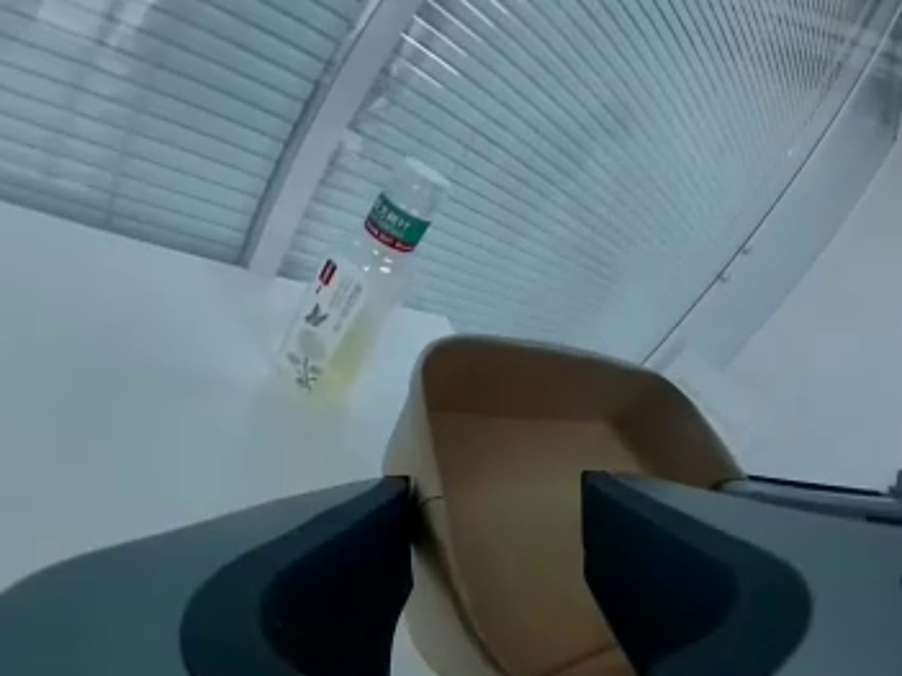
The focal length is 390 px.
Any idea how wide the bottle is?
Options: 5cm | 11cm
5cm
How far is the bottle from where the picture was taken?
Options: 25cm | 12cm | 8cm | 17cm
25cm
